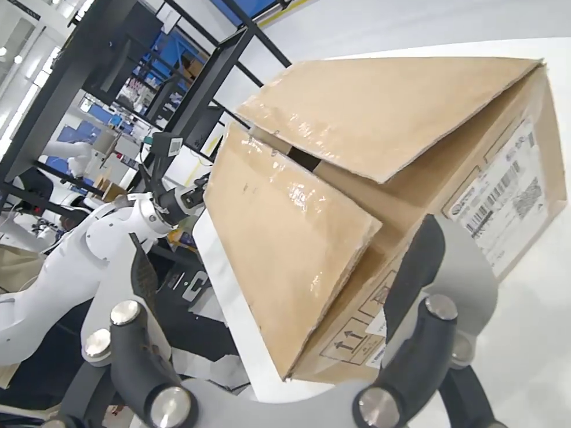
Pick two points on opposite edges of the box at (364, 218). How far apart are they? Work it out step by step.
Real span: about 33.3 cm
Opposite edges: (216, 230), (565, 203)
Span in the image = sqrt((565 - 216)^2 + (230 - 203)^2) = 350 px
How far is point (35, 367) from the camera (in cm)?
63.7
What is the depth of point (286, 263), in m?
0.21
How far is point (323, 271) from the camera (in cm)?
17.8
